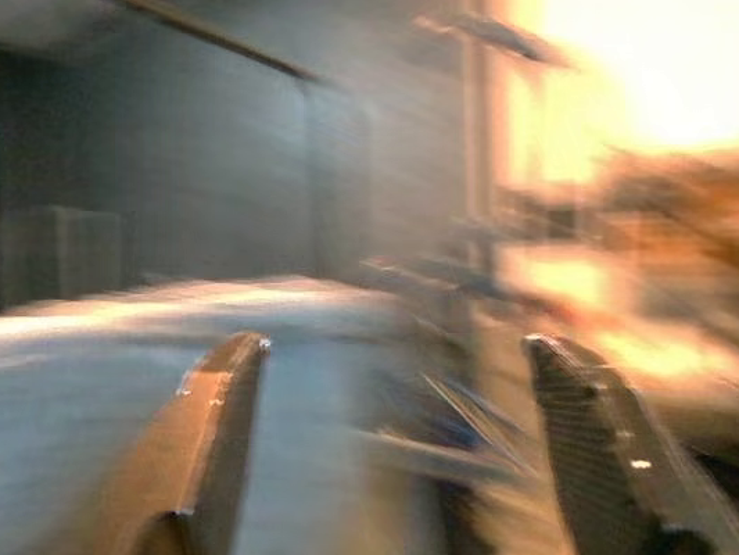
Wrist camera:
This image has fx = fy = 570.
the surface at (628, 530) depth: 6.9 centimeters
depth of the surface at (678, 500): 6.7 centimeters
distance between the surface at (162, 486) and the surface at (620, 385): 6.6 centimeters
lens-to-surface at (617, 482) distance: 7.2 centimeters
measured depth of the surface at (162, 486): 6.6 centimeters
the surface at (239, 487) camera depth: 8.4 centimeters
